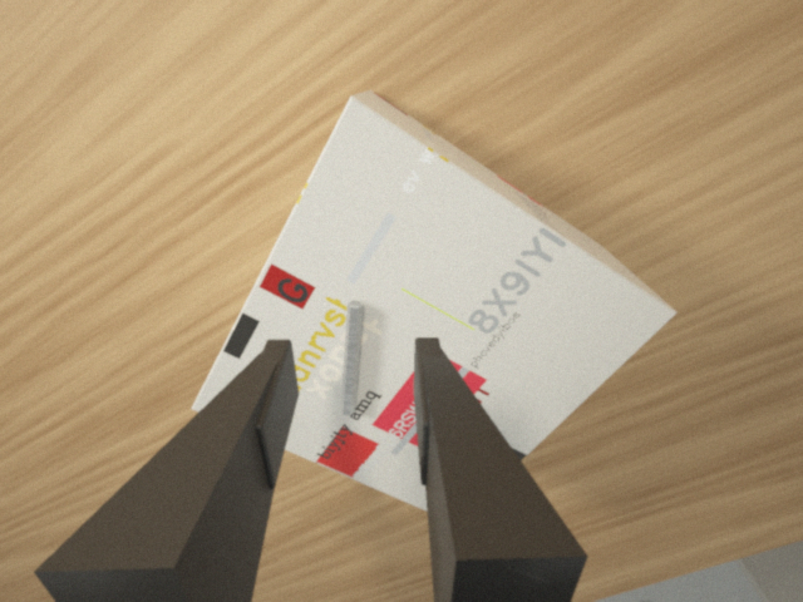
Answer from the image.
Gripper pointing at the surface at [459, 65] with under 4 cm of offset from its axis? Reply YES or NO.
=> NO.
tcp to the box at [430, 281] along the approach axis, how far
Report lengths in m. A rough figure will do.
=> 0.06 m.
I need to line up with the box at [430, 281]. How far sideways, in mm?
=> Just about 28 mm to the right.
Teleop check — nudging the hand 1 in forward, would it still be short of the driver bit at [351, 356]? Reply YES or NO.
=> YES.
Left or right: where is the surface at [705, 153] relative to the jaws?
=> Right, I think.
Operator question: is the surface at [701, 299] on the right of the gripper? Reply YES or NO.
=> YES.
